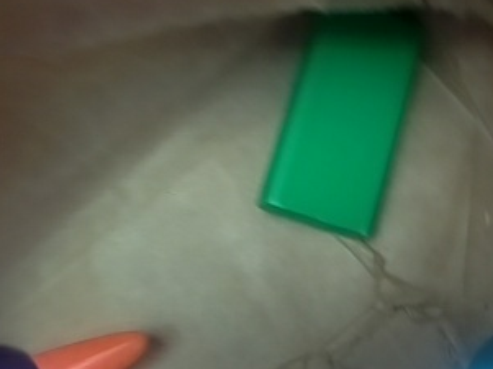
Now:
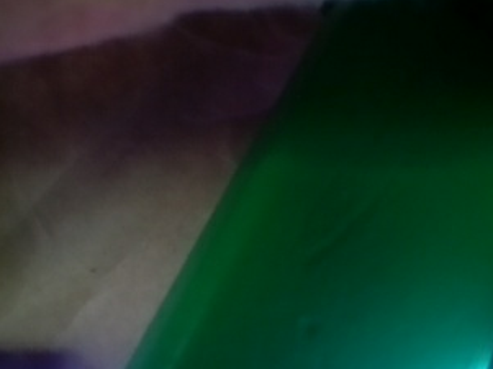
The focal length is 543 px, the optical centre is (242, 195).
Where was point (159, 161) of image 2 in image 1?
[273, 52]
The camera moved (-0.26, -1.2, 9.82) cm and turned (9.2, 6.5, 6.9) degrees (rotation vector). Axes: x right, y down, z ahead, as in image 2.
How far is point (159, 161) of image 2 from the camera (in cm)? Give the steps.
Same point in image 1: (273, 52)
Lens distortion: small
With the camera's turn undone = (273, 52) rotated by (-9.2, -6.5, -6.9) degrees = (200, 143)
Parallax in x = 200 − 159 = 41 px
Pixels from centre = 200 − 242 = -42 px
Depth = (focal length × move right − pixels from centre × move ahead) / parallax = (543 × (-0.26) − (-42) × 9.82) / 41 = (-141.18 − (-412.44)) / 41 = 271.26 / 41 = 6.6 cm
